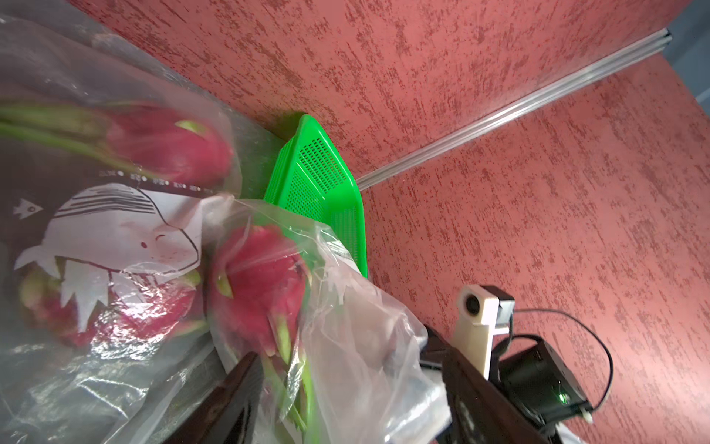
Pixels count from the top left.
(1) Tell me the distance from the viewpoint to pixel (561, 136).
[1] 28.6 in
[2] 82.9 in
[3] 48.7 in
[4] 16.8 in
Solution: [1]
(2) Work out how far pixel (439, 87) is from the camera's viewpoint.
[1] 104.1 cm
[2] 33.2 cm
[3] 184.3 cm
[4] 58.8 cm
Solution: [4]
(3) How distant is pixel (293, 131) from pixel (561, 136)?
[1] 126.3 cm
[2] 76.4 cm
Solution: [2]
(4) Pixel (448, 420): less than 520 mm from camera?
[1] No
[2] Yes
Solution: [2]
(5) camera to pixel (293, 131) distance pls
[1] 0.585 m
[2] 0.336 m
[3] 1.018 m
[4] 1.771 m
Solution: [1]
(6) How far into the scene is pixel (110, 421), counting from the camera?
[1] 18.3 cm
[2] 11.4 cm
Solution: [1]
